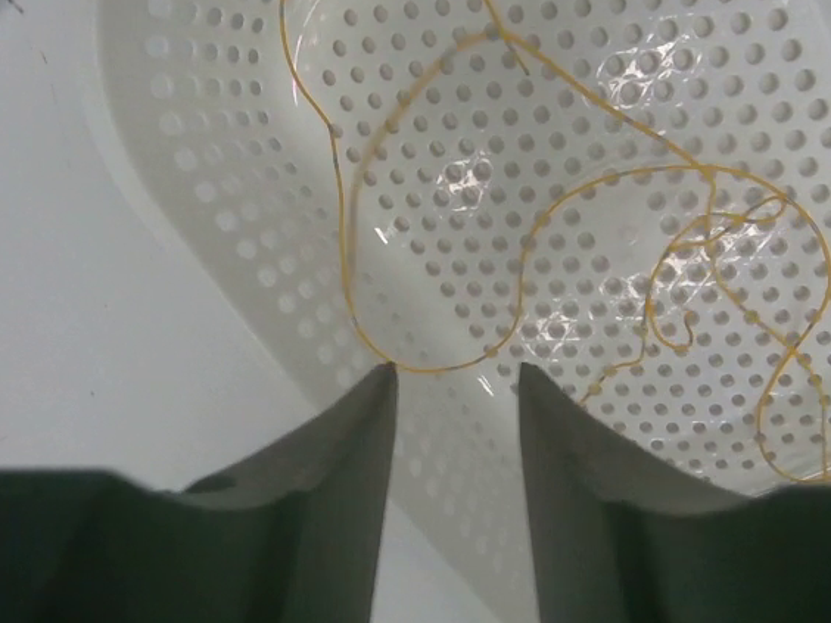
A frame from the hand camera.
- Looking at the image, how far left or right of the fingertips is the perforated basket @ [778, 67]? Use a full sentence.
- Measured sideways from the fingers, the position of the perforated basket @ [778, 67] is 0.119 m right.
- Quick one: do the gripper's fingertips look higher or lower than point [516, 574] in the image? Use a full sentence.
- The gripper's fingertips are higher in the image.
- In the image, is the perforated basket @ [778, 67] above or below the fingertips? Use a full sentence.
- The perforated basket @ [778, 67] appears above the fingertips in the image.
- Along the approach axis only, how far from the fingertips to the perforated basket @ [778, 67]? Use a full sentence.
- Projected onto the approach axis, the distance from the fingertips to the perforated basket @ [778, 67] comes to 0.120 m.
